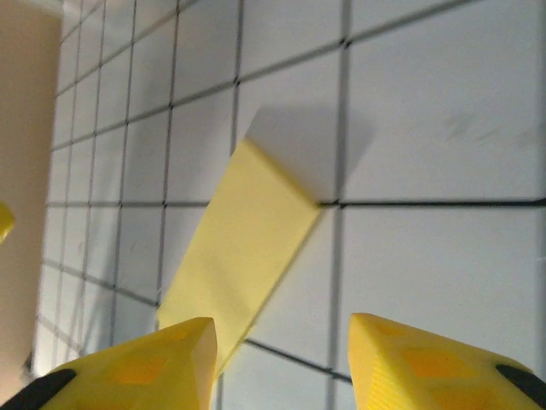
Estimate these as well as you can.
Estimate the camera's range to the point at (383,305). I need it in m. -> About 0.180 meters
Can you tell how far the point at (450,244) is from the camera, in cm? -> About 16.0 centimeters
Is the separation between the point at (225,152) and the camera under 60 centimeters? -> Yes
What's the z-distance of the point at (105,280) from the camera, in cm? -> About 42.0 centimeters
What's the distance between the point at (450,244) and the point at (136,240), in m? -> About 0.316 meters
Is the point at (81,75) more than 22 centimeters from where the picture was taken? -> Yes
